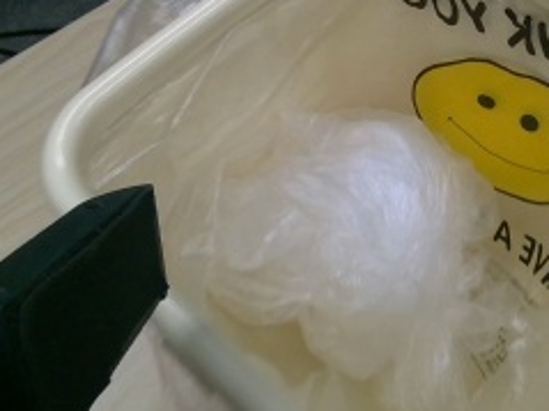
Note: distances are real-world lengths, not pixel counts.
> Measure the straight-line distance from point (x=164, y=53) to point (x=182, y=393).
Close to 0.164 m.
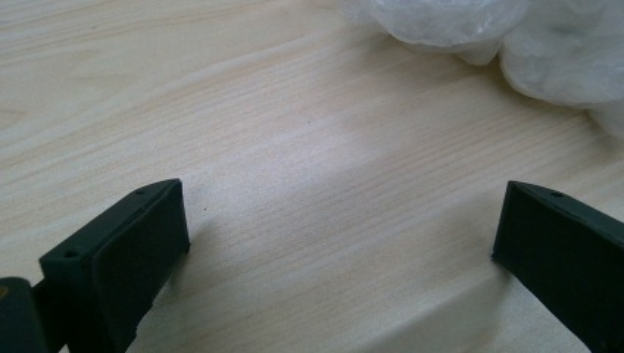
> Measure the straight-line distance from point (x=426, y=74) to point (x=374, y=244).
Close to 0.073 m.
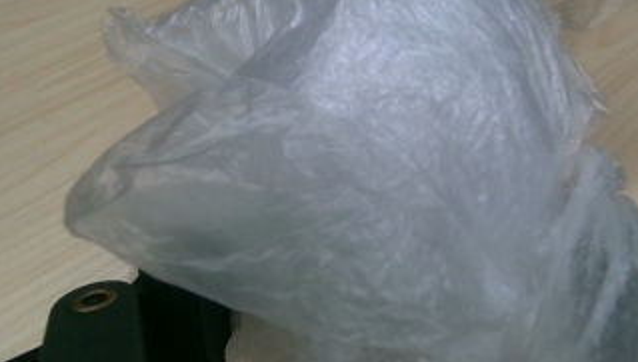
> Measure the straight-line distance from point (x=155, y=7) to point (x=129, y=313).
Close to 0.283 m.
